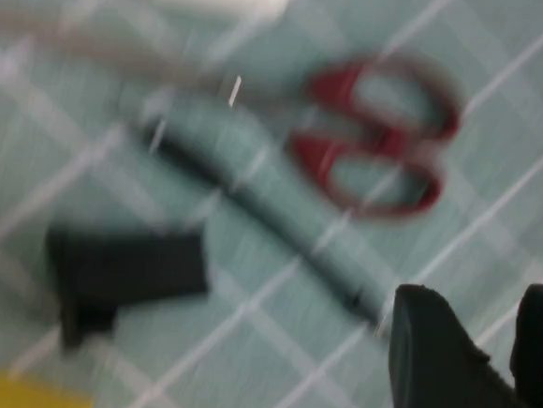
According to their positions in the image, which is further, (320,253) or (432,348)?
(320,253)

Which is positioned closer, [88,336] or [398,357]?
[398,357]

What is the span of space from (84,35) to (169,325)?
108 mm

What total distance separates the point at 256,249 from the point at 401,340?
11.8 cm

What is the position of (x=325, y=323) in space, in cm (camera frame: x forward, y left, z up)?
(22.6, -2.1, -4.8)

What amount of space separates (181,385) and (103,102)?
0.356ft

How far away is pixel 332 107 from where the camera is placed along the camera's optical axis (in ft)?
0.718

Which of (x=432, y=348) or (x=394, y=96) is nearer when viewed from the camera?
(x=432, y=348)

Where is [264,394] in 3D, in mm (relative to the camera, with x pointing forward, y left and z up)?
(223, 3, -75)

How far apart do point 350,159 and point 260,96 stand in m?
0.044

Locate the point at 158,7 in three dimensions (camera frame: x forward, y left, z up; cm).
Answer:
(20.5, 4.0, 7.0)

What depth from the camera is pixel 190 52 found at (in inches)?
8.19

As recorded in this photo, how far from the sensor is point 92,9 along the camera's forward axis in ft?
0.655

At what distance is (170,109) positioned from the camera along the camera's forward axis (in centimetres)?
20.7

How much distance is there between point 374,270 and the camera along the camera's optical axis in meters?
0.231

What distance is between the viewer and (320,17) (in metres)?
0.219

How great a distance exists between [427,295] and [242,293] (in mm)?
120

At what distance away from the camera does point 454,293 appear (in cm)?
24.0

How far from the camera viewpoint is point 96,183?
20.2cm

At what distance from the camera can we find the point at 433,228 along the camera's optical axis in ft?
0.774
